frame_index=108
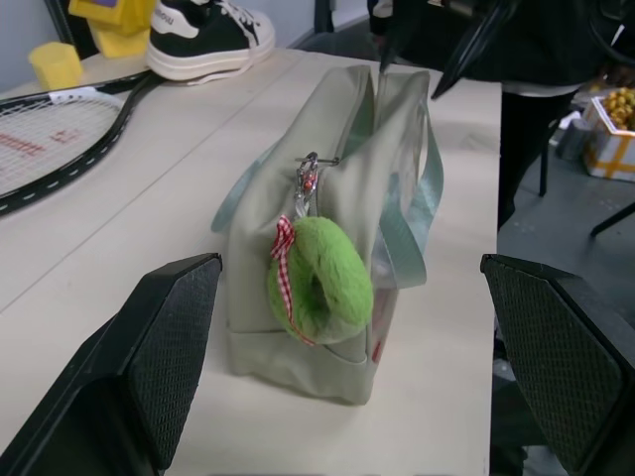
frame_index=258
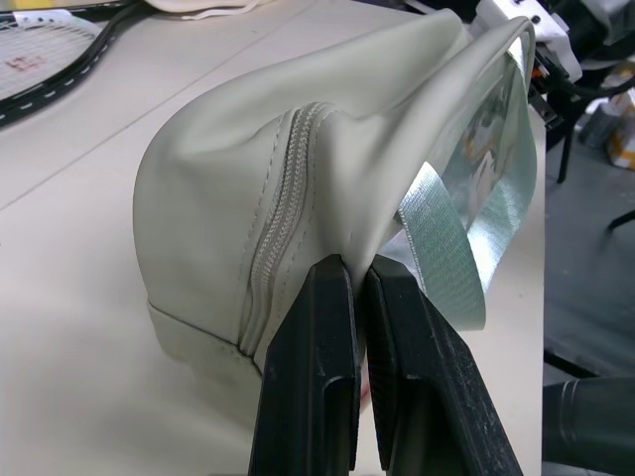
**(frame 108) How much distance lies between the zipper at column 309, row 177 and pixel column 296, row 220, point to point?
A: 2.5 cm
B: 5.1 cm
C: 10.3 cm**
A

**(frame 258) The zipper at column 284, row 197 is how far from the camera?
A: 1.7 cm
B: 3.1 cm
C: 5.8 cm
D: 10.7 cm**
D

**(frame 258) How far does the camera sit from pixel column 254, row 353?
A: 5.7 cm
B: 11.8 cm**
B

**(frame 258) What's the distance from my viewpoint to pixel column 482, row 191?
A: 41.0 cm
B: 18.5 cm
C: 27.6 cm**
B

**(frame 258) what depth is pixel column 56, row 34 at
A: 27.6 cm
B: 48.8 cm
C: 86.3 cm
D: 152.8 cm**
B

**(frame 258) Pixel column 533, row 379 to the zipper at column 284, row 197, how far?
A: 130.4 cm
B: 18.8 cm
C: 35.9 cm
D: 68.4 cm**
B

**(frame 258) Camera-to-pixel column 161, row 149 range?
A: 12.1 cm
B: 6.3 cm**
A

